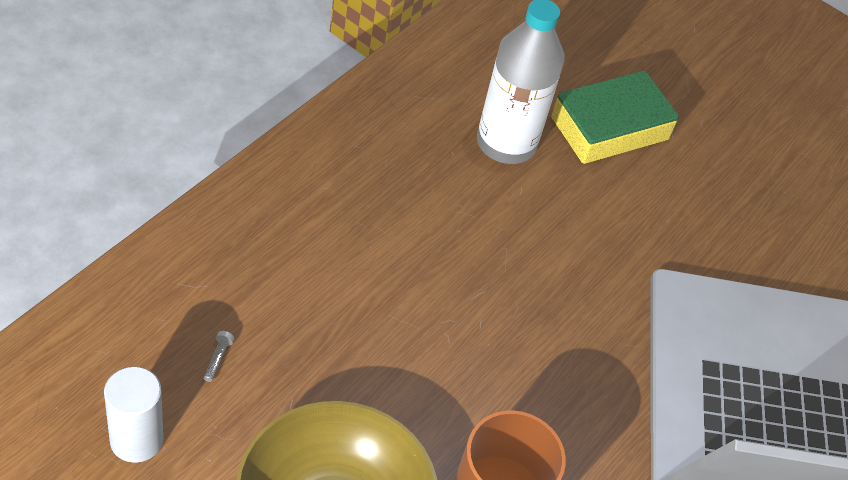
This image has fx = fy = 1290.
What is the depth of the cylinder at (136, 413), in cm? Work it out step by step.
Real size ≈ 4.2 cm
Opposite edges: (107, 415), (161, 413)
Size in pixels = √((161 - 107)² + (415 - 413)²) = 54 px
Distance = focal length · real size / size in pixels = 1290 · 4.2 / 54 = 100.3 cm
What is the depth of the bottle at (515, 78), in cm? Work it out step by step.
Real size ≈ 6.2 cm
Opposite edges: (493, 72), (555, 89)
Size in pixels = √((555 - 493)² + (89 - 72)²) = 64 px
Distance = focal length · real size / size in pixels = 1290 · 6.2 / 64 = 125.0 cm
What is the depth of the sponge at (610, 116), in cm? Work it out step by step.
Real size ≈ 11.8 cm
Opposite edges: (561, 131), (667, 100)
Size in pixels = √((667 - 561)² + (131 - 100)²) = 110 px
Distance = focal length · real size / size in pixels = 1290 · 11.8 / 110 = 138.4 cm
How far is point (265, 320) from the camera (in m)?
1.165
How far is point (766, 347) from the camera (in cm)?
120.9
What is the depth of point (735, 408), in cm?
116.2
